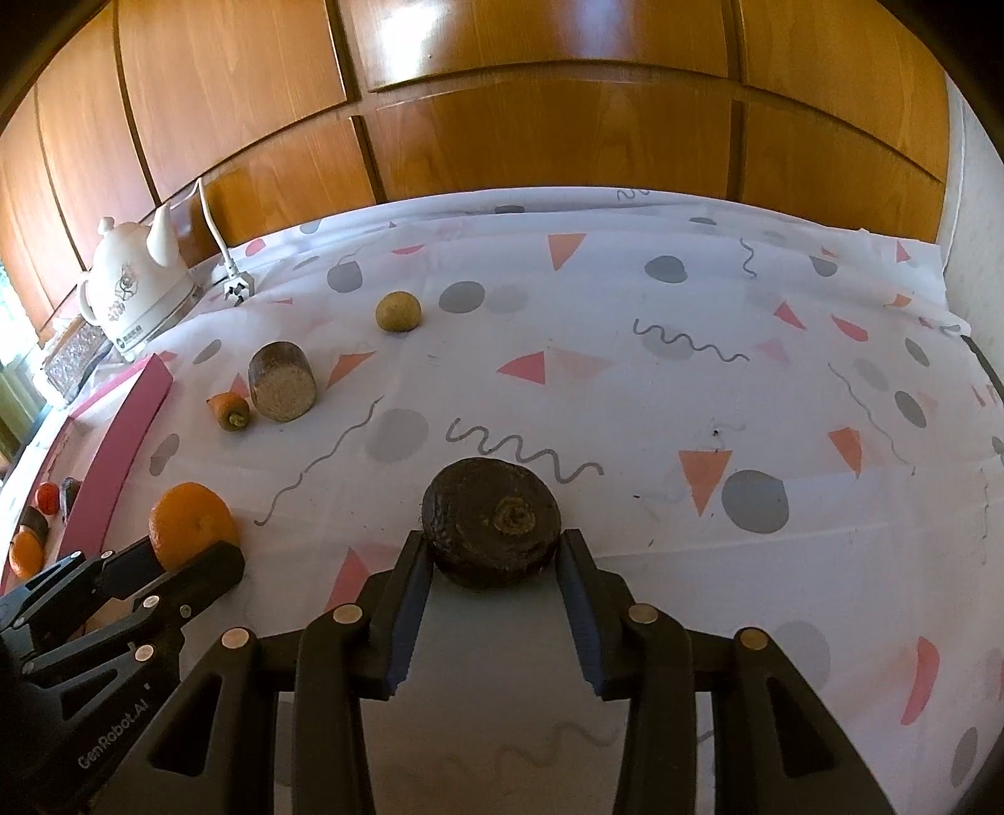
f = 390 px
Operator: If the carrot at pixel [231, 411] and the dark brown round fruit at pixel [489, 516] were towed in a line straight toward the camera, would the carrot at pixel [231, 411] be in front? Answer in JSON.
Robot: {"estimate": "no"}
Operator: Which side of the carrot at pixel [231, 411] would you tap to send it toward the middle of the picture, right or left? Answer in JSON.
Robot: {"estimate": "left"}
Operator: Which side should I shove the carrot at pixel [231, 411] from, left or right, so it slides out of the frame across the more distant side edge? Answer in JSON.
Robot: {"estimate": "left"}
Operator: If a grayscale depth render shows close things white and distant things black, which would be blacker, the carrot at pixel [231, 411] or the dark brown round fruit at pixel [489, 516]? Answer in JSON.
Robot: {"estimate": "the carrot"}
